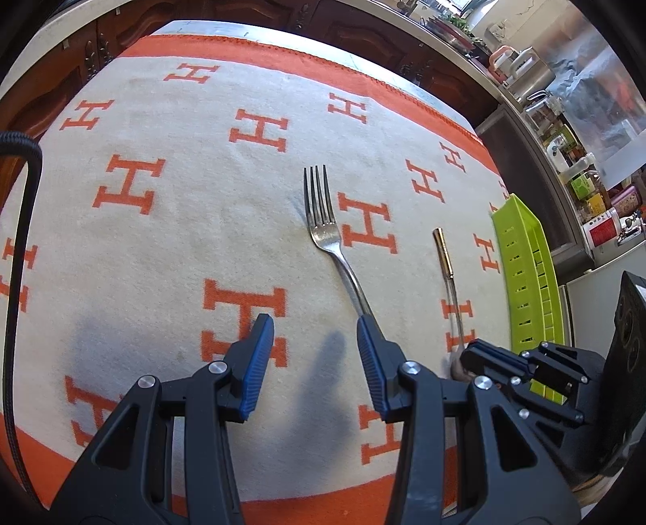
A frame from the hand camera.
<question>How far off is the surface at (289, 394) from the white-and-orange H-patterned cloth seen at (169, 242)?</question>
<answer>10.7 cm</answer>
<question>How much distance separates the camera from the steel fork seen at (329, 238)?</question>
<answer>16.3 cm</answer>
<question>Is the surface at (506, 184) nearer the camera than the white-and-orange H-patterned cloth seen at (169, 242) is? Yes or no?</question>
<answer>no</answer>
